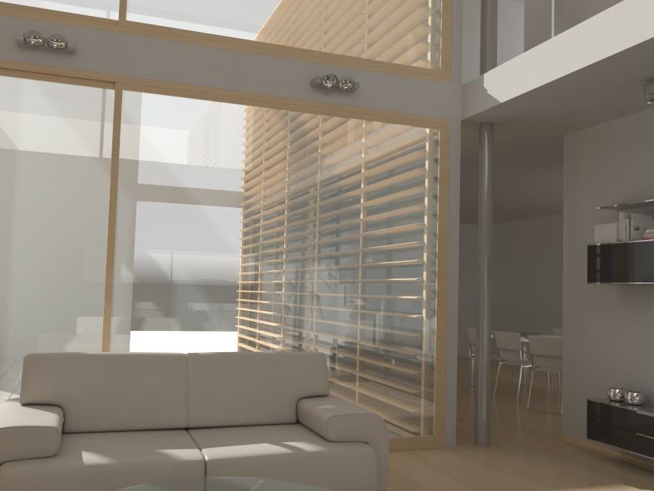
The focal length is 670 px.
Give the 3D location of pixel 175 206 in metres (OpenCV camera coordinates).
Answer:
(-1.08, -0.28, 4.81)

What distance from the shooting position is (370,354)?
5257 millimetres

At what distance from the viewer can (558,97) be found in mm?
4928

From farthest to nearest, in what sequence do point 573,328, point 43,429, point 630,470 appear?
point 573,328
point 630,470
point 43,429

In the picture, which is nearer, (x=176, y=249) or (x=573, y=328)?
(x=176, y=249)

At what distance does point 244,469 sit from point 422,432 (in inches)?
95.4

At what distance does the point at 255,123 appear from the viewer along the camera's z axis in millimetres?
5042

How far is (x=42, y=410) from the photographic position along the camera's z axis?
350 cm

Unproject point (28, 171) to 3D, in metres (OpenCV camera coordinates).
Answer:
(-2.00, -0.50, 4.51)

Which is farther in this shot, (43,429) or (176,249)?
(176,249)

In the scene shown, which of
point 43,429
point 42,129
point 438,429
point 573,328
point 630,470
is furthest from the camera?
point 573,328

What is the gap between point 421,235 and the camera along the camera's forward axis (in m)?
5.47

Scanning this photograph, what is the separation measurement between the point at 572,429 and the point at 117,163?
14.1ft

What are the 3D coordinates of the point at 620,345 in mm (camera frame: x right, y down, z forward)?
(2325, 793, 5311)

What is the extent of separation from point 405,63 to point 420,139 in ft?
2.07

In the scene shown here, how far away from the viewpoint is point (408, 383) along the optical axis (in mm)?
5361

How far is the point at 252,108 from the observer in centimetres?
504

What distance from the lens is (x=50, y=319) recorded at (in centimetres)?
451

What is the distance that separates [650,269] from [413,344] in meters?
1.83

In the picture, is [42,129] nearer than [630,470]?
Yes

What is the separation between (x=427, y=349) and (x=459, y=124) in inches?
74.4

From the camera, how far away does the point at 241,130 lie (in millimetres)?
5001

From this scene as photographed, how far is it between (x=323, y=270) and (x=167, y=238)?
47.1 inches
